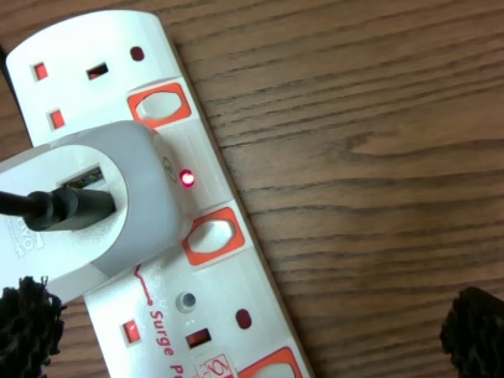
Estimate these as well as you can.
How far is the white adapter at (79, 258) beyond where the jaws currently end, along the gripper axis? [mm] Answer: Approx. 20 millimetres
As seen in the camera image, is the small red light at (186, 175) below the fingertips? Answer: No
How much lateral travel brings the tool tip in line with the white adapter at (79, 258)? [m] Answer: 0.05 metres left
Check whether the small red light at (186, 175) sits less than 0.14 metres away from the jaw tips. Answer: Yes
